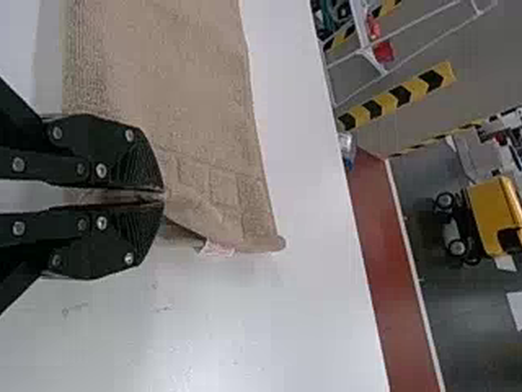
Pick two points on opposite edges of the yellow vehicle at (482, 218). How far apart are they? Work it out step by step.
True span ≈ 70.0 cm
Opposite edges: (473, 187), (493, 254)
Apparent span = √((493 − 473)² + (254 − 187)²) = 70 px
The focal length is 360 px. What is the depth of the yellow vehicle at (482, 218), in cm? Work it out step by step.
Depth = focal length × true span / apparent span = 360 × 70.0 / 70 = 360.0 cm
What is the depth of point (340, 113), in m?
2.375
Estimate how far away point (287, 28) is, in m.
0.484
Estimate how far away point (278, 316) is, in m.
0.288
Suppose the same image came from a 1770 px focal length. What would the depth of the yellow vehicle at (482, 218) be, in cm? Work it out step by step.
Depth = focal length × true span / apparent span = 1770 × 70.0 / 70 = 1770.0 cm
